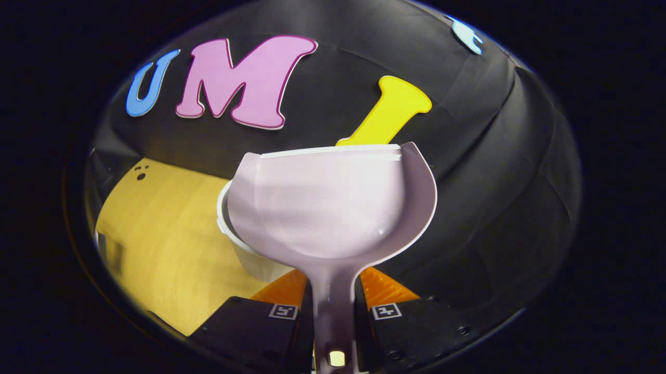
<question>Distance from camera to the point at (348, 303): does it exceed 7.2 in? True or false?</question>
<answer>false</answer>
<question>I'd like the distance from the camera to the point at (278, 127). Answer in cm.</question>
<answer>approximately 32.0 cm</answer>
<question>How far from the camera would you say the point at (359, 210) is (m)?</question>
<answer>approximately 0.164 m</answer>
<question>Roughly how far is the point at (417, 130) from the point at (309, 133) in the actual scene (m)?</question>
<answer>approximately 0.251 m</answer>
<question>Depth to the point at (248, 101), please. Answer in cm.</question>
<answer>approximately 25.7 cm</answer>
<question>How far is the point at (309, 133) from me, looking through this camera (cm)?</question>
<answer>approximately 33.5 cm</answer>
